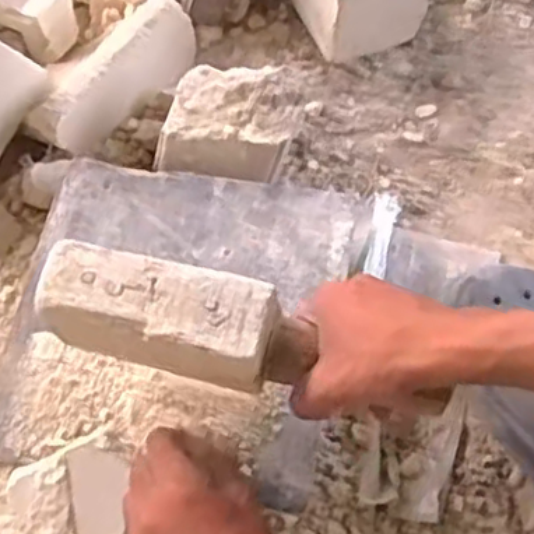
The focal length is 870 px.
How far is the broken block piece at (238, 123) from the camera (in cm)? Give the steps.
Opposite edges: (163, 123), (300, 122)
True size ≈ 11.8 cm
Apparent size = √((300 − 163)² + (123 − 122)²) = 137 px
Distance from the camera = focal length × true size ÷ apparent size = 870 × 11.8 ÷ 137 = 74.9 cm
